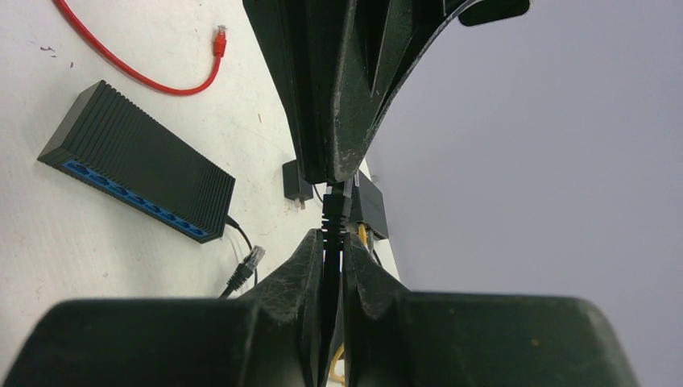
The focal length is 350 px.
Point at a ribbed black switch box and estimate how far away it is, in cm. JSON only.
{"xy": [112, 148], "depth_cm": 24.4}
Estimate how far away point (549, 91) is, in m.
0.64
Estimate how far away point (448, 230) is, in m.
0.74
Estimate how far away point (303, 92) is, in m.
0.12
